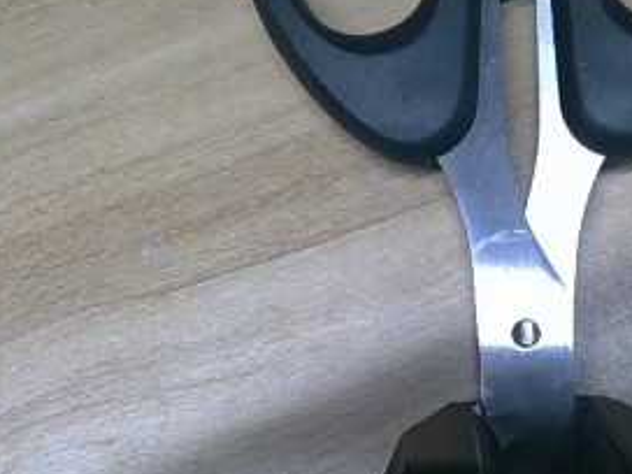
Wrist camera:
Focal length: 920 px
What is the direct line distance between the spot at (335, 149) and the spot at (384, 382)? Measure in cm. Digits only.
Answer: 3.0
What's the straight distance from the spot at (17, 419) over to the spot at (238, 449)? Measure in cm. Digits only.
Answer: 2.8
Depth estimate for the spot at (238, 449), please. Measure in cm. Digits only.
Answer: 11.2
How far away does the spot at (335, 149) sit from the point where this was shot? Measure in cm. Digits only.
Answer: 11.8
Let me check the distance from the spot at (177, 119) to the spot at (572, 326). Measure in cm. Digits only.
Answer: 5.7
